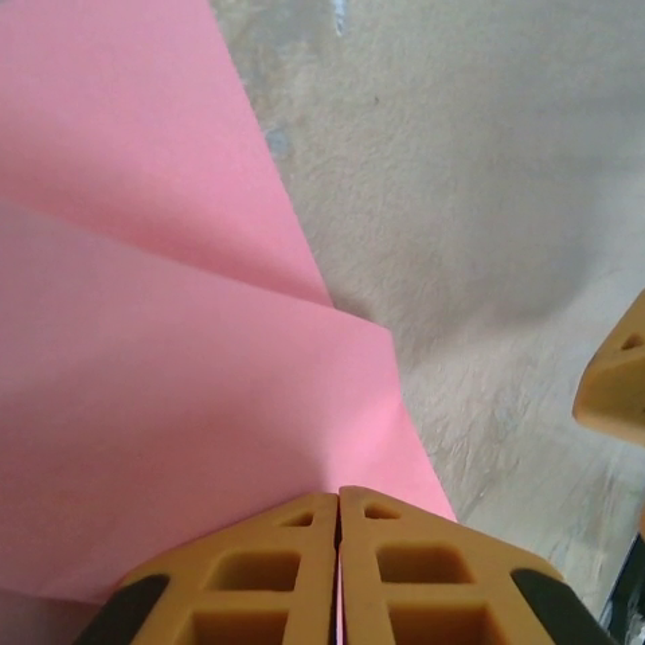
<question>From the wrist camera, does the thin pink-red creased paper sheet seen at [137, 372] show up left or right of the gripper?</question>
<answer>Left</answer>
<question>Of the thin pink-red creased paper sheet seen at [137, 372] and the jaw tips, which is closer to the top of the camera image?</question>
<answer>The thin pink-red creased paper sheet seen at [137, 372]</answer>
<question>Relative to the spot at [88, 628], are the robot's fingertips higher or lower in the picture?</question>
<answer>Higher</answer>
